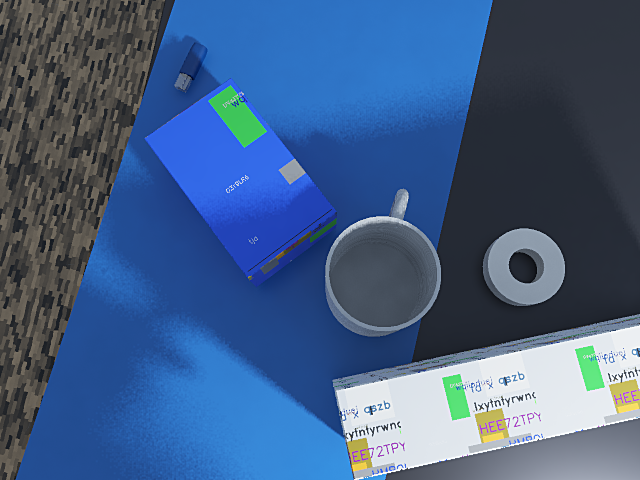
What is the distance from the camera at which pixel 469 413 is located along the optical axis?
0.363m

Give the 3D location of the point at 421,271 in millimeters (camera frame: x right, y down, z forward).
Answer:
(89, 28, 540)

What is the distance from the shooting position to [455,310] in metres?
0.568

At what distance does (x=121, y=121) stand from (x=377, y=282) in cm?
109.6

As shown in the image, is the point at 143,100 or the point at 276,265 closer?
the point at 276,265

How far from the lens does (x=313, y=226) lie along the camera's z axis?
1.706ft

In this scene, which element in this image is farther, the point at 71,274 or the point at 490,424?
the point at 71,274

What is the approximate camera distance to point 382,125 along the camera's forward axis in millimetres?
604

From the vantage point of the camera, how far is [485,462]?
21.34 inches

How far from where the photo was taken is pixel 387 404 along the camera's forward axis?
364 millimetres

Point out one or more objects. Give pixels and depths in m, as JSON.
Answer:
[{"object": "plug", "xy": [191, 66], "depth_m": 0.604}, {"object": "box", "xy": [243, 181], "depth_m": 0.528}]

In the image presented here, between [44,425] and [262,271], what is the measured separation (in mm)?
243

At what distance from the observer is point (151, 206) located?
23.24 inches

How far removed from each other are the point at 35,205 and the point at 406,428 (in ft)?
4.280

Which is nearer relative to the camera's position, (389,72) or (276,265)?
(276,265)

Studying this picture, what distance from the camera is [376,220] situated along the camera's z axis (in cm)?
47.9

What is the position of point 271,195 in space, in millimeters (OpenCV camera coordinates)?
(-41, -38, 526)

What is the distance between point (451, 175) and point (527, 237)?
0.092 metres
